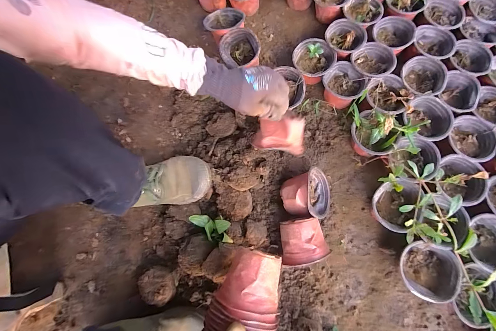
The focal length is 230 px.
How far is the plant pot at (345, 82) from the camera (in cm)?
55.6
